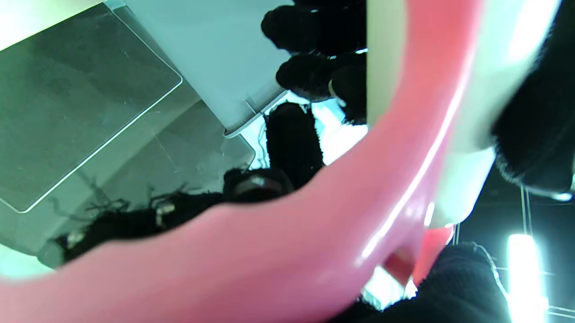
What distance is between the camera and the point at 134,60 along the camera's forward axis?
44.2 cm

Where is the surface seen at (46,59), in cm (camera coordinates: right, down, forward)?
(-36.8, -15.7, 36.3)

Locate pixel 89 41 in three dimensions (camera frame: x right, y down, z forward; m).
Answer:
(-0.333, -0.202, 0.404)

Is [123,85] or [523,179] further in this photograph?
[123,85]

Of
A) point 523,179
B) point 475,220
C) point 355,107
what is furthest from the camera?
point 475,220

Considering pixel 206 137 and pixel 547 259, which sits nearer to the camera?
pixel 206 137

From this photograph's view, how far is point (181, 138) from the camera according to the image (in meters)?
0.46

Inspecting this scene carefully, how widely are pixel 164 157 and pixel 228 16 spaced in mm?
277

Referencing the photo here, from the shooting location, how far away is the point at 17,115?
0.33 m

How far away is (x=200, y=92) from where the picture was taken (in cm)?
29.7

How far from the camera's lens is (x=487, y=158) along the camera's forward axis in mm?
79

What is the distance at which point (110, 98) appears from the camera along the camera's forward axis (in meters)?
0.41

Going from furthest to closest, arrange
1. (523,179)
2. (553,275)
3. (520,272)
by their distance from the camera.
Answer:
(553,275) > (520,272) > (523,179)

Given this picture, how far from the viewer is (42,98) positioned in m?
0.35

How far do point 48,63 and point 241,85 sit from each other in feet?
1.07

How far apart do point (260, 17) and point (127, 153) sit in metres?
0.31

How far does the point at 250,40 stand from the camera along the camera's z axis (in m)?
0.27

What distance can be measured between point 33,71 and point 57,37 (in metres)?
0.07

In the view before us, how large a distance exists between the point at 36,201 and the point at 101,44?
0.27 m

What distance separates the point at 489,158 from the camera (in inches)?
3.12

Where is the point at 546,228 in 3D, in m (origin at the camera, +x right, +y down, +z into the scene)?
(2.130, 0.551, 2.052)

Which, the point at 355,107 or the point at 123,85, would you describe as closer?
the point at 355,107

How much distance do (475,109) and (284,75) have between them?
0.237 feet
